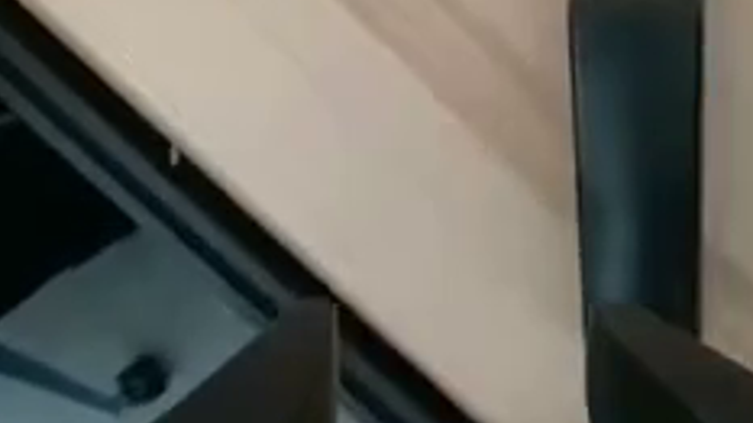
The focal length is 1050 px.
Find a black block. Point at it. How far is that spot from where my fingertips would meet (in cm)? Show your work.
Where the fingertips would meet: at (486, 344), depth ≈ 10.9 cm
Black block: at (638, 163), depth ≈ 23.2 cm
Forward = object depth - fingertip depth = 23.2 - 10.9 = 12.3 cm
Right of the fingertips ≈ 4.6 cm
Down from the fingertips ≈ -1.9 cm
Straight-line distance = √(forward² + right² + down²) = √(12.3² + 4.6² + (-1.9)²) = 13.3 cm
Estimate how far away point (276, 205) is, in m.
0.324
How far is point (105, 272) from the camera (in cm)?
131.5
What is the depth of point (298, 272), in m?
0.332
